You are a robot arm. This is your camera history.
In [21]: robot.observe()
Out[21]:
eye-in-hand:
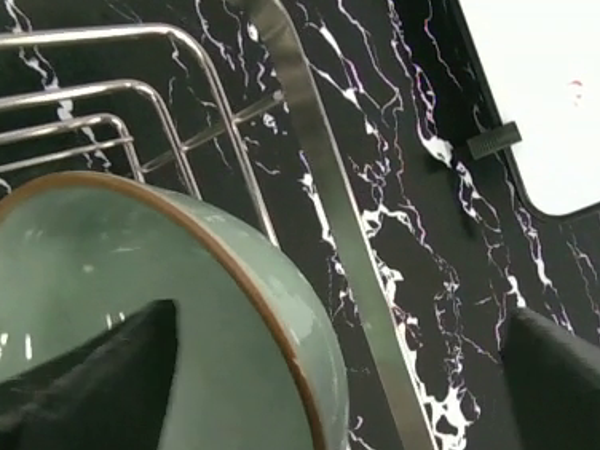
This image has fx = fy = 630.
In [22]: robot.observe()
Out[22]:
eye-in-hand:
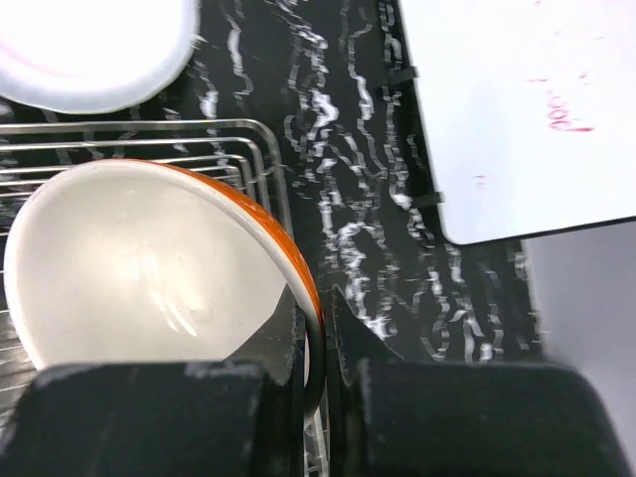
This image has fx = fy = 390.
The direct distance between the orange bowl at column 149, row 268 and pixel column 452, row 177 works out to 37 centimetres.
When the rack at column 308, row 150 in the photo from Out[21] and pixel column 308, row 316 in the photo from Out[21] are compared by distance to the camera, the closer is pixel column 308, row 316 in the photo from Out[21].
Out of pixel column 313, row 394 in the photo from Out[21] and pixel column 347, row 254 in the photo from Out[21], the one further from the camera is pixel column 347, row 254 in the photo from Out[21].
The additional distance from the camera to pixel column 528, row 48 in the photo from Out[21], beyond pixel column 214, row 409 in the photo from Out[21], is 19 centimetres.
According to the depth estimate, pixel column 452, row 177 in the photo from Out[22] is 44 centimetres from the camera.
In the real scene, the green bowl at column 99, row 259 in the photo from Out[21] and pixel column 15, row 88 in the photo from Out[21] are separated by 10 centimetres, point to point.
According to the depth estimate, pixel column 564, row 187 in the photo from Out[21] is 37 centimetres from the camera.
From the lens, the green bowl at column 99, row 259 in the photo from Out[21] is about 17 centimetres away.
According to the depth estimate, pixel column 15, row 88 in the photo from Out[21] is 24 centimetres from the camera.
